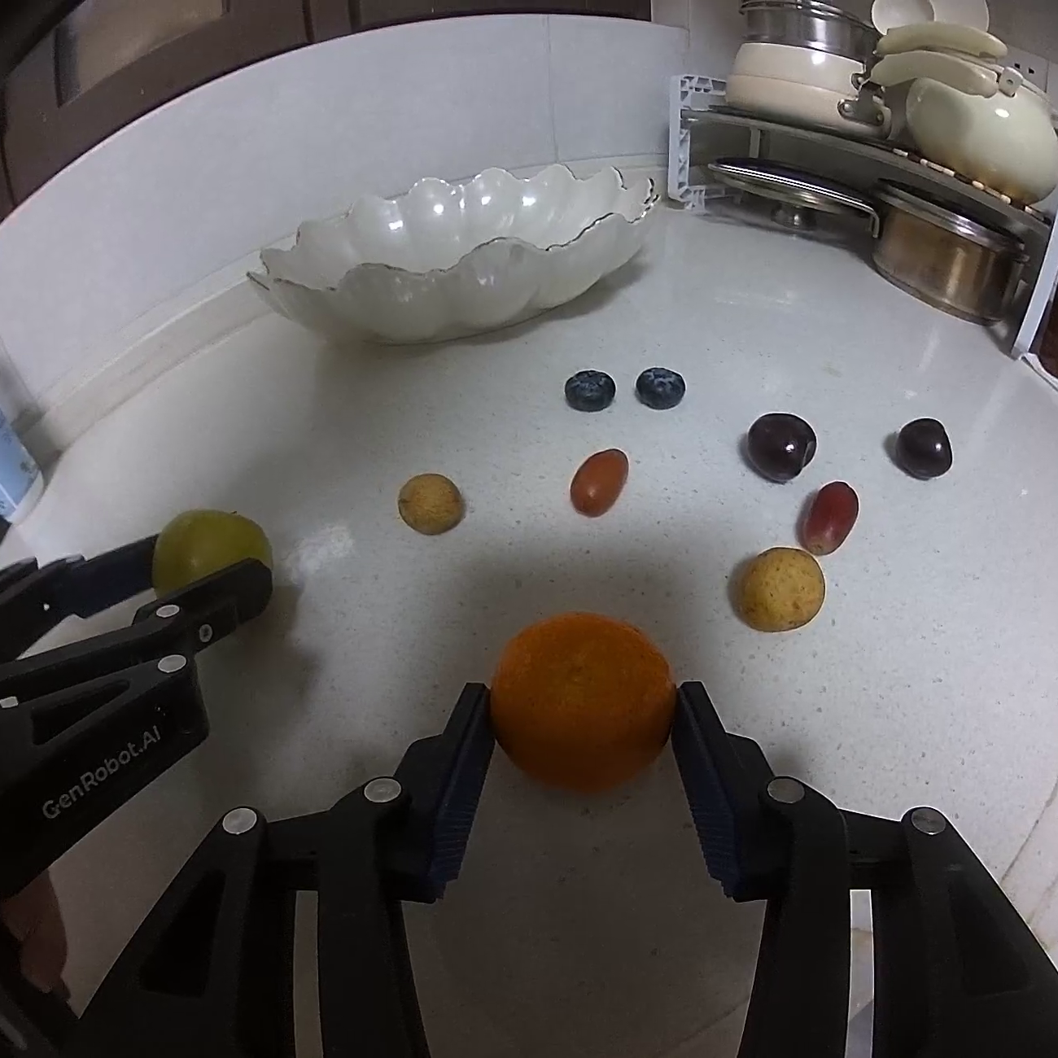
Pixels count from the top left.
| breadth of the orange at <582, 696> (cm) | 4 |
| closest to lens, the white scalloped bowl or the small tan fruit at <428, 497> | small tan fruit |
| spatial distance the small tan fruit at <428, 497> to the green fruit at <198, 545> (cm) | 8 |
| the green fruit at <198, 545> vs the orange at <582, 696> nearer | orange |
